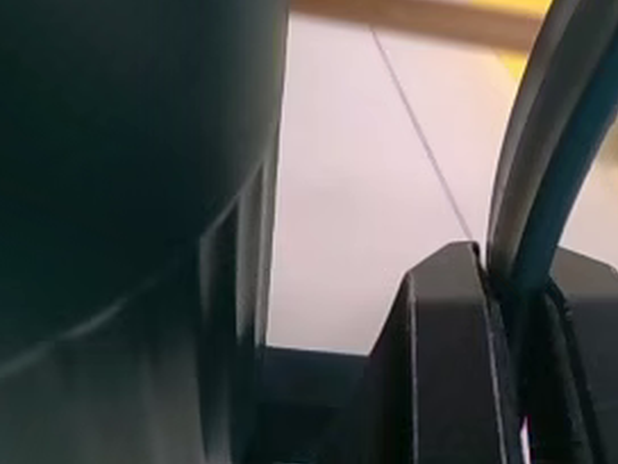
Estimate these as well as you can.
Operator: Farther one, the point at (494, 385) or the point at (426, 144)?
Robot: The point at (426, 144).
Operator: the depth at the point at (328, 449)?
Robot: 69mm.
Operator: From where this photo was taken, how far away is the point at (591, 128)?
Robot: 70mm.
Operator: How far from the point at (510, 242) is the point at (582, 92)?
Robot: 16mm.
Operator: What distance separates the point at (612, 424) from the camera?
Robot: 63mm.
